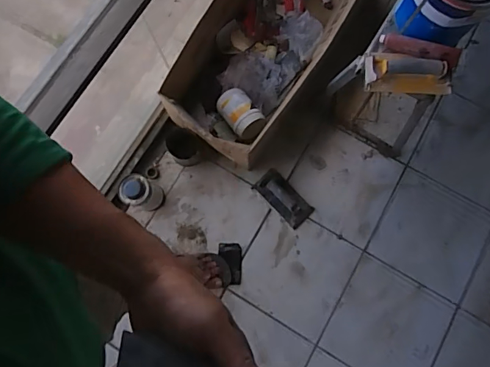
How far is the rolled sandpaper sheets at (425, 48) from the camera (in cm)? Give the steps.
Endpoints: (379, 39), (459, 59)
Actual size ≈ 18.4 cm
Apparent size = √((459 - 379)² + (59 - 39)²) = 82 px
Focal length ≈ 440 px
Depth = focal length · actual size / apparent size = 440 · 18.4 / 82 = 98.7 cm
